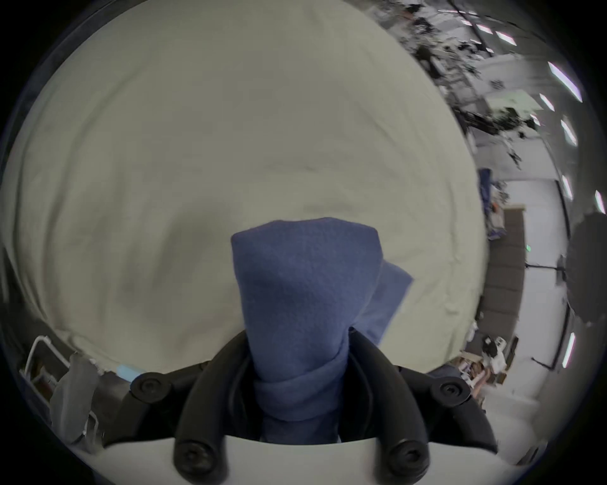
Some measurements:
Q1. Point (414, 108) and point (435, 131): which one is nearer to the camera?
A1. Point (414, 108).

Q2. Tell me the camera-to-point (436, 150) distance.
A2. 13.7in.

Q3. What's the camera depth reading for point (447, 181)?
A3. 14.8in.

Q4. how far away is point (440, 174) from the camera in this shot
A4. 13.7in.

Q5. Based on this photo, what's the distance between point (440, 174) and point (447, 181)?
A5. 2.2in.

